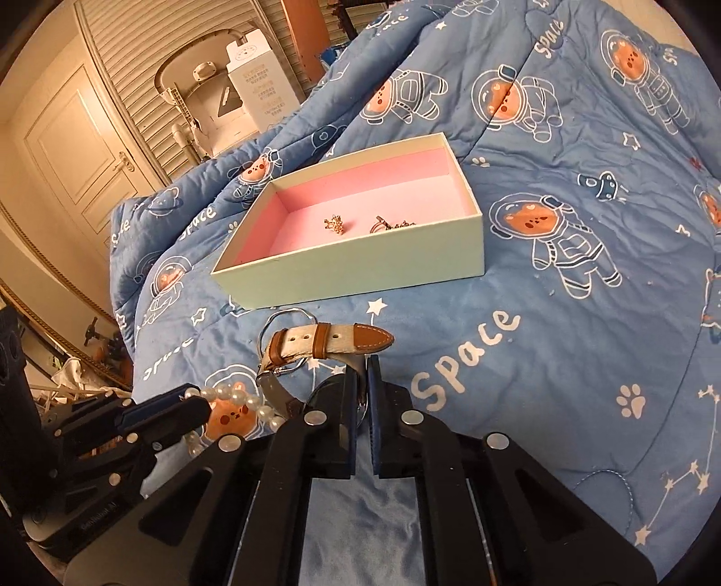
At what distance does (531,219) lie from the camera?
7.25 inches

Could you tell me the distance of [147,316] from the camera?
27.6 cm

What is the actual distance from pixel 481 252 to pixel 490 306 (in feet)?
0.109

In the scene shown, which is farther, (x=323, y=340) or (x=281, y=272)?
(x=281, y=272)

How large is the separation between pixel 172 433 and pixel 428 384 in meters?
0.137

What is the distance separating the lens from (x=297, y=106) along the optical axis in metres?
0.519

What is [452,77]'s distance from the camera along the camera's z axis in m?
0.226

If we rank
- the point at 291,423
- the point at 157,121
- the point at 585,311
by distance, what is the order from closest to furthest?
the point at 291,423, the point at 585,311, the point at 157,121

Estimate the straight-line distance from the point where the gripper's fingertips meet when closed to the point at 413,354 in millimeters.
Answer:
38

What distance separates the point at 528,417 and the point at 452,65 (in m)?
0.330

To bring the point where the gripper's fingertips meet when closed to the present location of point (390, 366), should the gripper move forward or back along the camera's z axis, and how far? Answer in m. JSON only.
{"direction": "forward", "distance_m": 0.024}

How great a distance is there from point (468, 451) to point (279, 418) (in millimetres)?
101

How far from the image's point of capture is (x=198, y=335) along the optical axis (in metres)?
0.227

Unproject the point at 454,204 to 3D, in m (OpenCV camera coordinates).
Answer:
(0.085, -0.078, 0.231)

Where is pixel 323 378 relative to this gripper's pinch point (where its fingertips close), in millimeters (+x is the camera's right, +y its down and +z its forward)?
(-24, 17, 35)

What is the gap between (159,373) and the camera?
20.5 centimetres

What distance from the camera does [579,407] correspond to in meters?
0.098

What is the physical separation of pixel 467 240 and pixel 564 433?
0.120 metres

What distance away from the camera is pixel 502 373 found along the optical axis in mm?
126

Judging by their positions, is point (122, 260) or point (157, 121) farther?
point (157, 121)

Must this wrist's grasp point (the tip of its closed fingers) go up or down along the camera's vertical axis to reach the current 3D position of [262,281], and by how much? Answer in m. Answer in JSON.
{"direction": "up", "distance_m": 0.043}

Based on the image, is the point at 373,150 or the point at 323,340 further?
the point at 373,150

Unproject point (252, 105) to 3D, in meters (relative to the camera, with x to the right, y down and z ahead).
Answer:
(-0.246, -0.423, 0.495)

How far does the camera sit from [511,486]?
0.047 metres

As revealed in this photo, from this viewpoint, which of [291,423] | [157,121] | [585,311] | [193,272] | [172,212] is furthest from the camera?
[157,121]

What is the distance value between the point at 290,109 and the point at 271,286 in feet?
1.734

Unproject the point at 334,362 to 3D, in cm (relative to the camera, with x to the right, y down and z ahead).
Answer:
(-1.6, 4.5, 16.9)
